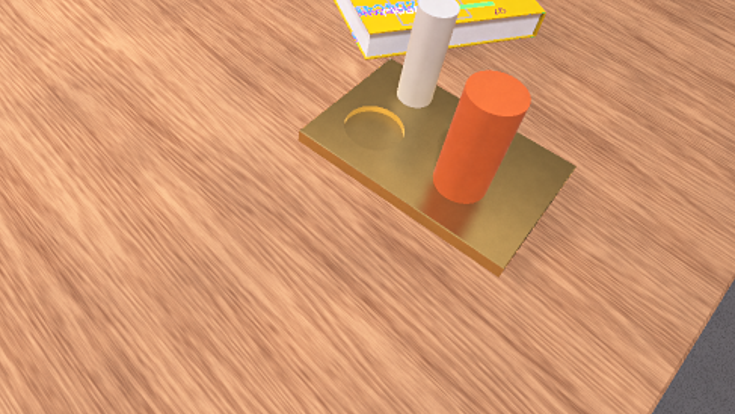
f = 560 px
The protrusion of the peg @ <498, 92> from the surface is 6.5 cm.
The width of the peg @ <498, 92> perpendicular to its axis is 3.0 cm.
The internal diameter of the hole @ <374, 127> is 3.5 cm.
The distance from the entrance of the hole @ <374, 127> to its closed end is 0.4 cm.
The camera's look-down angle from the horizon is 53 degrees.
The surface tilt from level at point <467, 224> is 0 degrees.
